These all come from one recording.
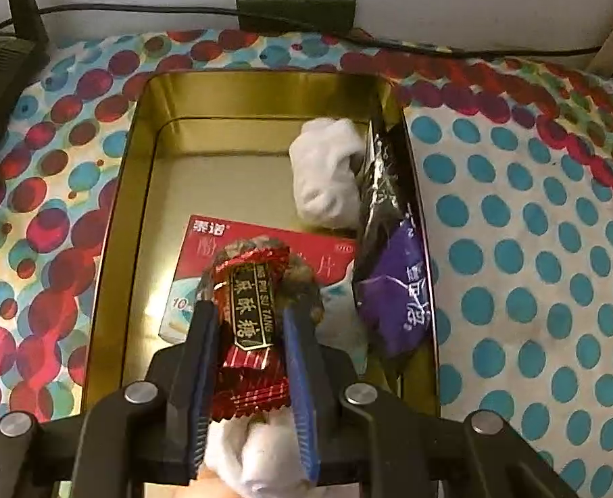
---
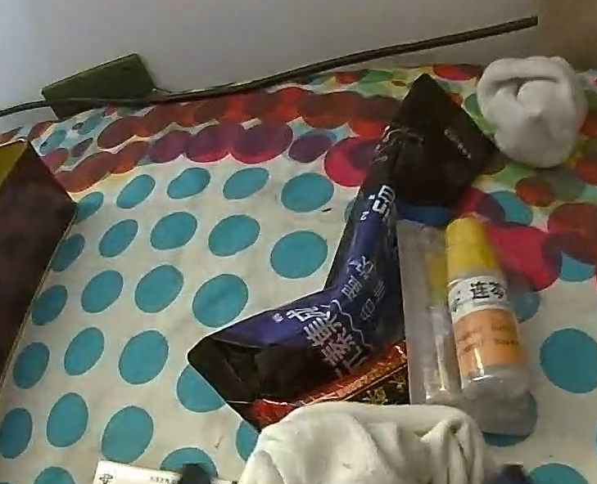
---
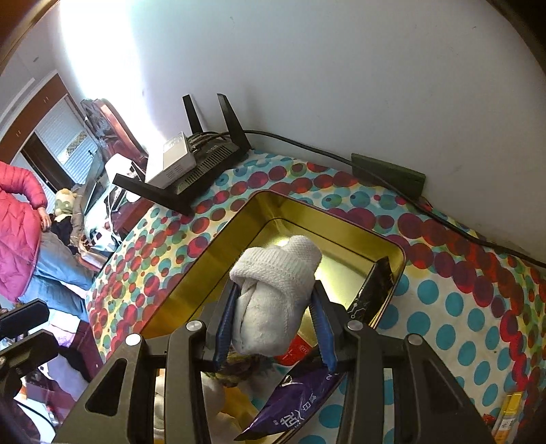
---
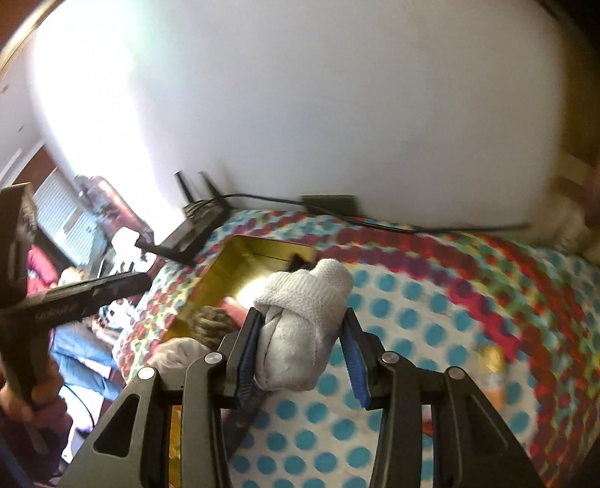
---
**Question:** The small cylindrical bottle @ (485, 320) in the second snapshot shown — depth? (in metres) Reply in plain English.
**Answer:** The depth of the small cylindrical bottle @ (485, 320) in the second snapshot shown is 0.137 meters.

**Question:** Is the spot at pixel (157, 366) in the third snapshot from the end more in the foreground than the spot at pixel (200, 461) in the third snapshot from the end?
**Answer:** No

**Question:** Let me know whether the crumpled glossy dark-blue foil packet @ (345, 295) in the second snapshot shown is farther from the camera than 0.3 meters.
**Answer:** No

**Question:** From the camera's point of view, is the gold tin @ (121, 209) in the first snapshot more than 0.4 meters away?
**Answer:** No

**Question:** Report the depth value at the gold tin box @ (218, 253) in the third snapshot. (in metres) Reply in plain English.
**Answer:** In camera coordinates, the gold tin box @ (218, 253) in the third snapshot has a depth of 0.200 meters.

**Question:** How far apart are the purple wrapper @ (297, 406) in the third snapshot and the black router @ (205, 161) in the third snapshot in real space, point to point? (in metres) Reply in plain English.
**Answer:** A string stretched from the purple wrapper @ (297, 406) in the third snapshot to the black router @ (205, 161) in the third snapshot would measure 0.337 meters.

